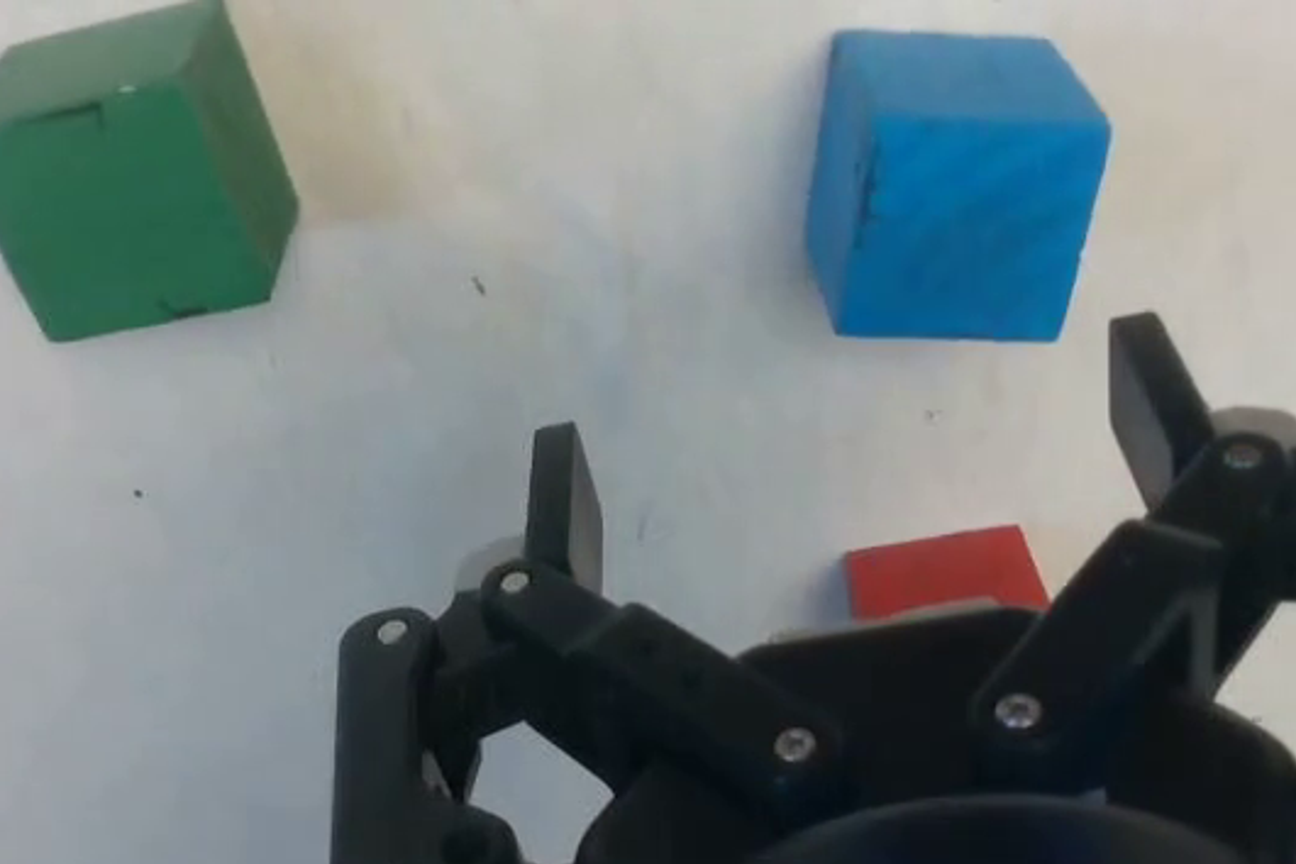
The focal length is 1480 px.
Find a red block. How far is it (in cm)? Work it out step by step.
Position in the image: (945, 572)
Edge pixels: (848, 581), (1036, 566)
Span in the image = √((1036 − 848)² + (581 − 566)²) = 189 px
True span ≈ 5.0 cm
Distance from the camera = focal length × true span ÷ span in the image = 1480 × 5.0 ÷ 189 = 39.2 cm
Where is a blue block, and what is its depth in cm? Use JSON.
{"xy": [955, 184], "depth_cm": 29.9}
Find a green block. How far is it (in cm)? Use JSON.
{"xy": [120, 169], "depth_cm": 29.6}
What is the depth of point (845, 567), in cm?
42.3
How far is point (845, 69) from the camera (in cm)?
31.9
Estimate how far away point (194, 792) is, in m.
0.477
